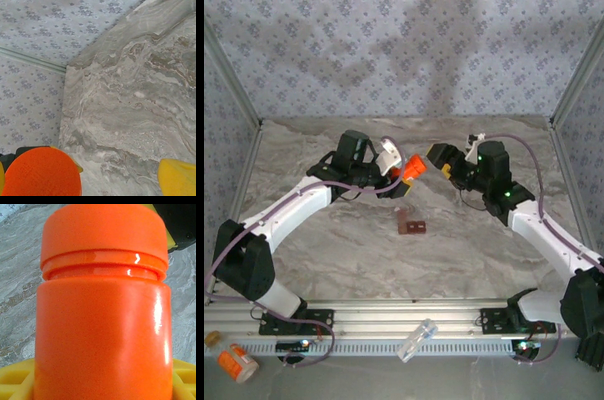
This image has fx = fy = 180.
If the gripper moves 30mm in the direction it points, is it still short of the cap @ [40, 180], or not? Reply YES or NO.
NO
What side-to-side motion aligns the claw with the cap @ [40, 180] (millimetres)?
26mm left
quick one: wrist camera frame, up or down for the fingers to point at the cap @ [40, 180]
down
